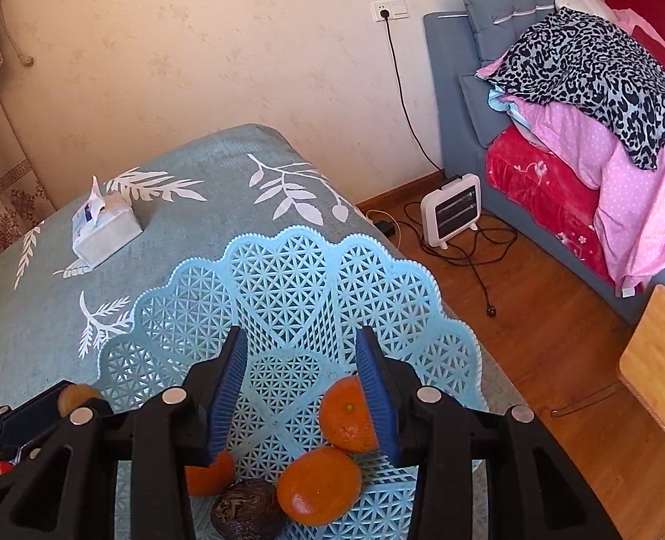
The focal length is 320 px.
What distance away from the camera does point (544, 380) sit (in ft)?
2.655

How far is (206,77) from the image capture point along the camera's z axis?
35.60 inches

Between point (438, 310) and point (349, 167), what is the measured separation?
1.288m

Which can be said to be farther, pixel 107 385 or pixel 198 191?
pixel 198 191

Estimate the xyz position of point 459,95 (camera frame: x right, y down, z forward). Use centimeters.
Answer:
(56.3, -73.2, 115.0)

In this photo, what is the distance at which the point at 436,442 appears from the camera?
6.0 cm

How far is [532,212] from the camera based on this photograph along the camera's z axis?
1.052 metres

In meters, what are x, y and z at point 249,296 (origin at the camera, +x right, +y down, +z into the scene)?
(-0.056, 0.018, 0.211)

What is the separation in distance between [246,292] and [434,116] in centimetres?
146.6

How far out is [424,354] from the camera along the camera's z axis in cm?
14.9

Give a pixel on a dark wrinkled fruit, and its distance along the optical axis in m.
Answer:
[245,513], 0.113 m

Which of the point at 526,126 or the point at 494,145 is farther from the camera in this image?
the point at 494,145

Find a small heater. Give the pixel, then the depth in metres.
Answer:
(451, 208), 1.194 metres

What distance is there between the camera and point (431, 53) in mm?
1132

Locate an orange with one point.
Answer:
[344, 414]

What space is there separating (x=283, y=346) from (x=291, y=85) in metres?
1.121

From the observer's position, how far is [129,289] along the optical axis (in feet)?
0.944

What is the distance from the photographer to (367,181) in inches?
55.92

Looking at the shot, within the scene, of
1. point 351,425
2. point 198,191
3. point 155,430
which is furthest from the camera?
point 198,191

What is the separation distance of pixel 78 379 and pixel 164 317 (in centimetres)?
13.8
